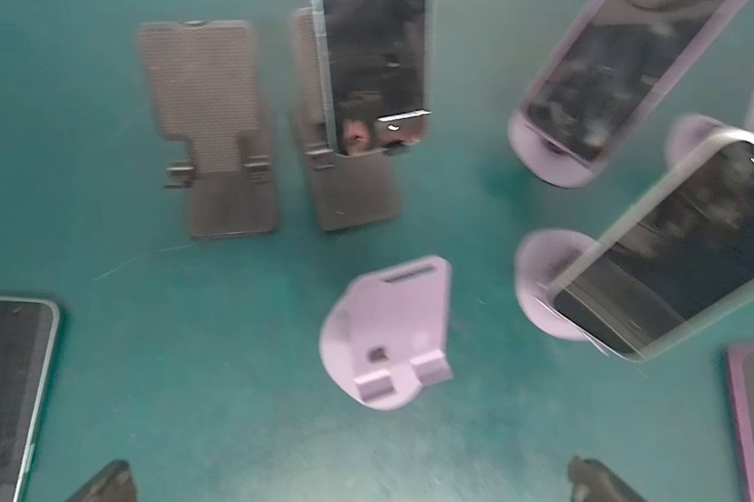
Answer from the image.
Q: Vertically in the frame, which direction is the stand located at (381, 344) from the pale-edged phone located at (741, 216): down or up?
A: down
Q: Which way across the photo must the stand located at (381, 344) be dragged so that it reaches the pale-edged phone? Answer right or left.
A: right
